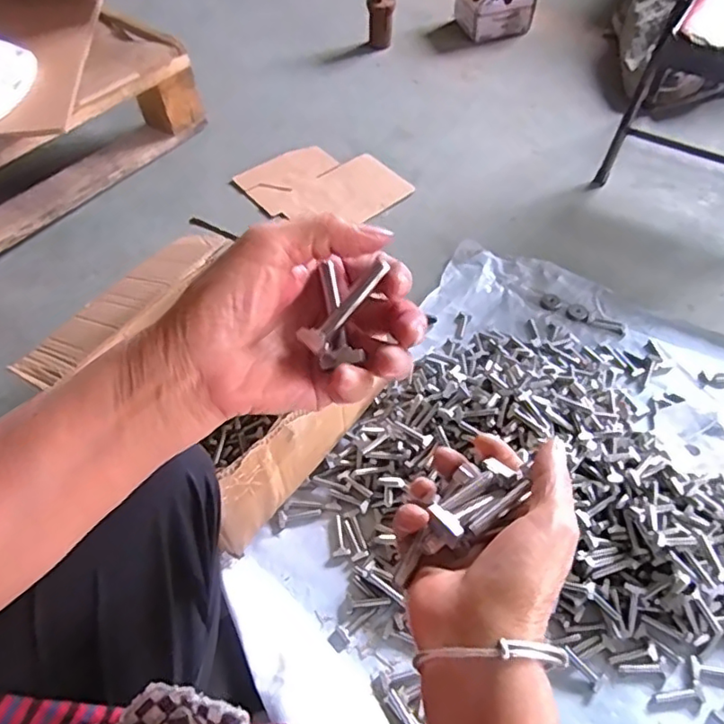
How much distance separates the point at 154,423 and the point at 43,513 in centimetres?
5.7

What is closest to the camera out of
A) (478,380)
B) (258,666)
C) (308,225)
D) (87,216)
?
(308,225)

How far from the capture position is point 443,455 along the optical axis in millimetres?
329

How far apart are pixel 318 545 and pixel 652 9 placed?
1400mm

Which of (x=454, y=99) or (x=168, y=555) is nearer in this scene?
(x=168, y=555)

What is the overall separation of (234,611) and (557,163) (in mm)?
1039

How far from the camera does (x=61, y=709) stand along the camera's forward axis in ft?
0.878

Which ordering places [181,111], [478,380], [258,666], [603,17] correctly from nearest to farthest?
[258,666] < [478,380] < [181,111] < [603,17]

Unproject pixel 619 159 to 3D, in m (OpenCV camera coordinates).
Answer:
(0.511, -0.399, 1.191)

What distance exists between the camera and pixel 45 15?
123.8 centimetres

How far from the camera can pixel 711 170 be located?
117.7 centimetres

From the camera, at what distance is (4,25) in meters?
1.218

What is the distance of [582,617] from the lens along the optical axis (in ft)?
2.133

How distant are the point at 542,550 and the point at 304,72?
4.654ft

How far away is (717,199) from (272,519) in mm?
1010

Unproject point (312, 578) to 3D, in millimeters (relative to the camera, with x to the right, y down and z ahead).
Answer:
(-61, 265, 701)

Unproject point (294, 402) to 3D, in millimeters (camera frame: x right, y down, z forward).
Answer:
(-32, 20, 276)

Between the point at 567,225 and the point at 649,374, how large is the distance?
36.1 centimetres

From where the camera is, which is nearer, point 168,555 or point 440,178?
point 168,555

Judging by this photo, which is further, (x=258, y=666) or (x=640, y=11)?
(x=640, y=11)

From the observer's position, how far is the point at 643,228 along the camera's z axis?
1.095 m

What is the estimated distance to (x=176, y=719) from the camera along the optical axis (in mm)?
276

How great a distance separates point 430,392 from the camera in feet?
2.601
